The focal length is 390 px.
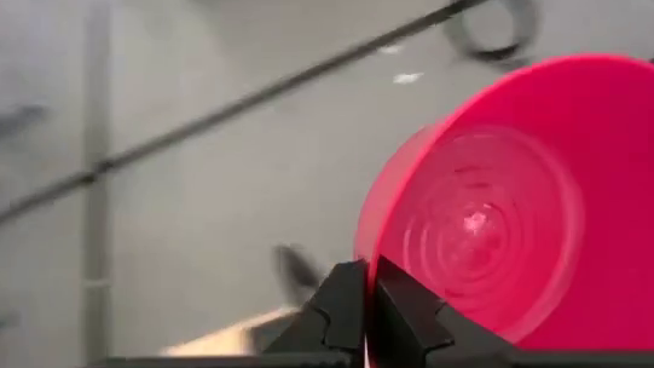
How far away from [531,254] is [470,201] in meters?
0.04

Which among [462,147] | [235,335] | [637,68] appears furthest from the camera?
[235,335]

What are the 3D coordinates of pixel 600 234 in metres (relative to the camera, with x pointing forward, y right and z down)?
(0.151, 0.106, 0.019)

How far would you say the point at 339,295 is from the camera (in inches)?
3.06

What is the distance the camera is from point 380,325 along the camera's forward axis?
84mm

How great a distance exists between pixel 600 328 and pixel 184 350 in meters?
0.41

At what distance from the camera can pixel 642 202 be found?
14.1 centimetres

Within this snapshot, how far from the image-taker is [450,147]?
143mm

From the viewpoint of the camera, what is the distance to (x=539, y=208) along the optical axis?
6.03 inches

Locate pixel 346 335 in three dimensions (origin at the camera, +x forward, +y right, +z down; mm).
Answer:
(63, 3, 25)

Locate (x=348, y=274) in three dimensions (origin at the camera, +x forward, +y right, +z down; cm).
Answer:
(9.1, 0.5, 2.1)

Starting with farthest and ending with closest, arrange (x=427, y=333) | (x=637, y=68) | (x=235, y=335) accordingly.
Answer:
(x=235, y=335), (x=637, y=68), (x=427, y=333)

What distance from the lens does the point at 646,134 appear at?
5.15 inches

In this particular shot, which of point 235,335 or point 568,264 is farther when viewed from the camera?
point 235,335

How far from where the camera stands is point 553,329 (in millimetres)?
151

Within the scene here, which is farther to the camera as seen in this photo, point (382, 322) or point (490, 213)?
point (490, 213)

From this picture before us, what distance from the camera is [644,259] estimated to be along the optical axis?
0.14 m

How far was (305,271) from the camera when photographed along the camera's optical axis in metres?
0.40

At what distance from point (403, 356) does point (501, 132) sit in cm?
10.2

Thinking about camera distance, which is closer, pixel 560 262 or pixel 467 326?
pixel 467 326

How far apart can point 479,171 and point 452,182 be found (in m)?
0.01

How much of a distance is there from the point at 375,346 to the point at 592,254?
0.11 meters
